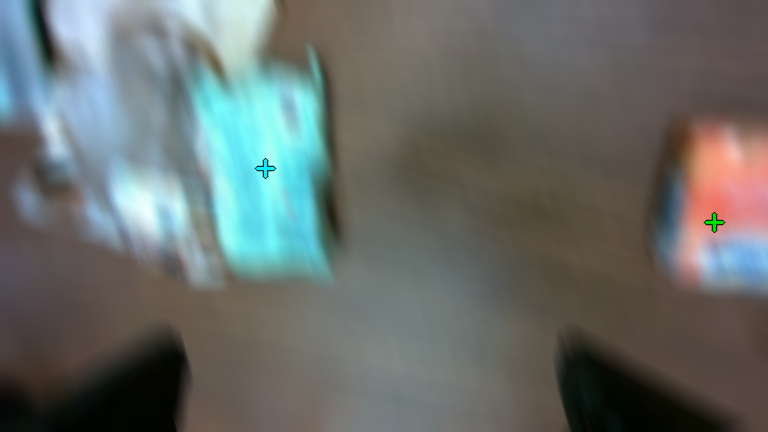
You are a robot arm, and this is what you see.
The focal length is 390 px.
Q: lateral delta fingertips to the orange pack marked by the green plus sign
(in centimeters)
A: 15.6 cm to the right
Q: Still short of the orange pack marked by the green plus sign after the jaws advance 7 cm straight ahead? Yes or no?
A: Yes
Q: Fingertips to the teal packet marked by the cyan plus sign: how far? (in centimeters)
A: 16.9 cm
